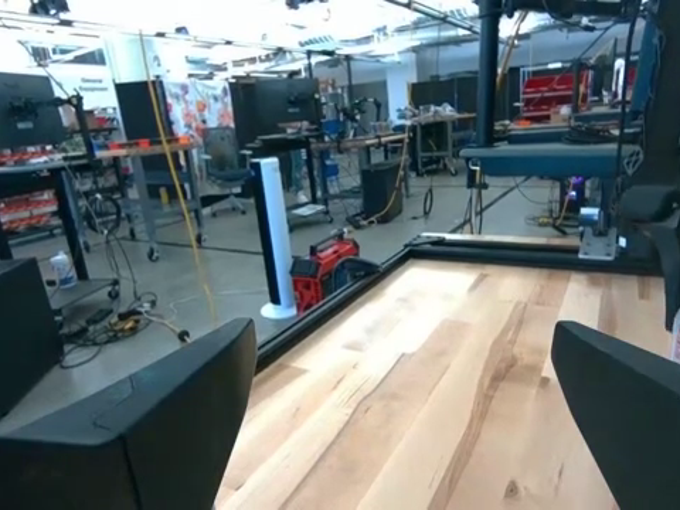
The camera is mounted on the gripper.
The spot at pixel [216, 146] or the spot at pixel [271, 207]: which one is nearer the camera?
Going with the spot at pixel [271, 207].
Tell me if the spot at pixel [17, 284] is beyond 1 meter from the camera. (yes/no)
Yes
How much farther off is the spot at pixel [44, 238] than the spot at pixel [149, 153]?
My estimate is 0.95 meters.
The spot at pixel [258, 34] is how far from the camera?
About 4.85 meters from the camera.
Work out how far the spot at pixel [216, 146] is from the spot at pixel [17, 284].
roughly 2.31 meters
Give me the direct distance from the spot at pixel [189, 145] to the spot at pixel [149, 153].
About 0.43 meters apart.
